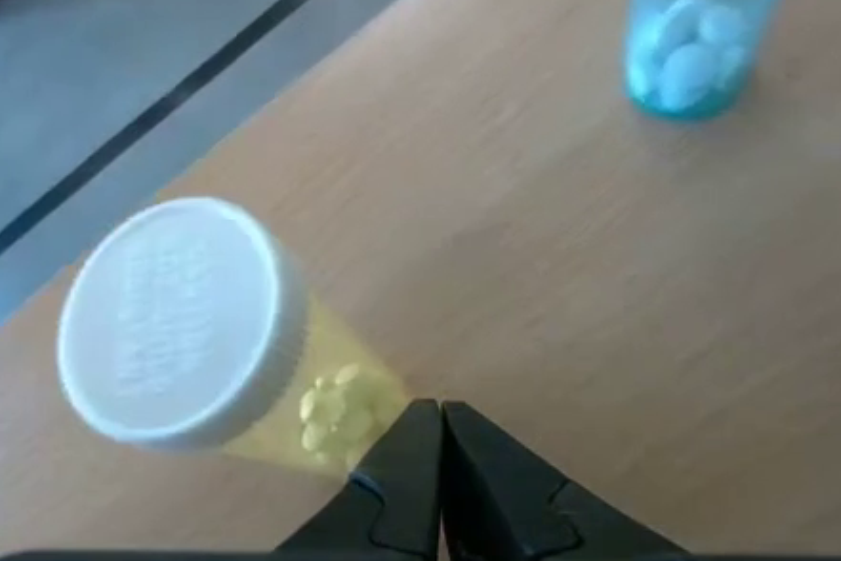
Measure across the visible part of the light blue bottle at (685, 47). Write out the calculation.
Actual span ~ 2.2 cm
Edge pixels: (626, 47), (758, 47)
Span in the image = 758 - 626 = 132 px
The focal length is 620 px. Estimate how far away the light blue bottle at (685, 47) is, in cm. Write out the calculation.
Distance from the camera = focal length * actual span / span in the image = 620 * 2.2 / 132 = 10.3 cm
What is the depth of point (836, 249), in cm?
10.3
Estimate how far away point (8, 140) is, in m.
1.844
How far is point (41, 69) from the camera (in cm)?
190.2
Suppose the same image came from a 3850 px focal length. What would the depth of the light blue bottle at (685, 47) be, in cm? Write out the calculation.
Distance from the camera = focal length * actual span / span in the image = 3850 * 2.2 / 132 = 64.2 cm
